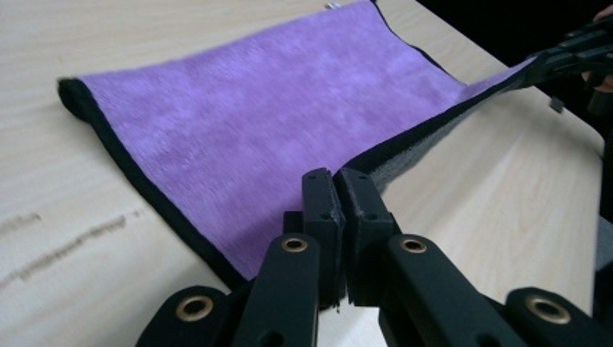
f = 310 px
Q1. Could you estimate how far the cloth at (275, 123) is from the camera?
A1. ~249 millimeters

Q2. Could you estimate how far the point at (36, 18) is from the camera?
A2. ~235 millimeters

Q3. Could you estimate how far the point at (550, 87) is from the camera?
A3. ~513 millimeters

